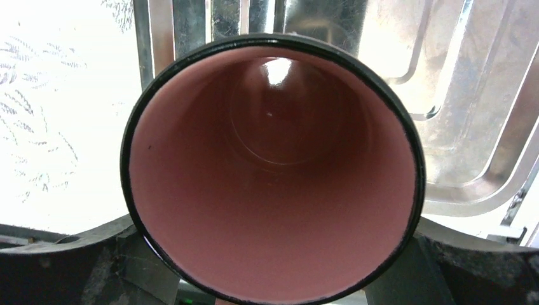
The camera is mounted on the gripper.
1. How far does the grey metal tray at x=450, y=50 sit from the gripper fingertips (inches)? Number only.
5.4
